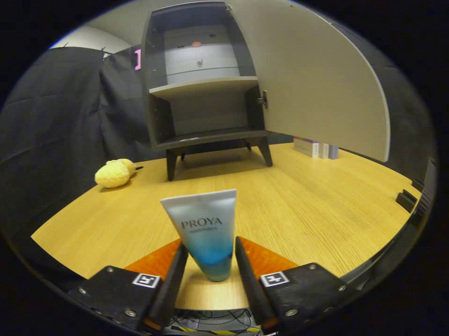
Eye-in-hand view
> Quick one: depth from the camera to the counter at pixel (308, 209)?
24.7 centimetres
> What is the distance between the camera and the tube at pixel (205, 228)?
9.2 centimetres
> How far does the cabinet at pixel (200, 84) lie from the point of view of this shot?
36.5 centimetres
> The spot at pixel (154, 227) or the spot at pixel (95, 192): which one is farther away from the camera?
The spot at pixel (95, 192)
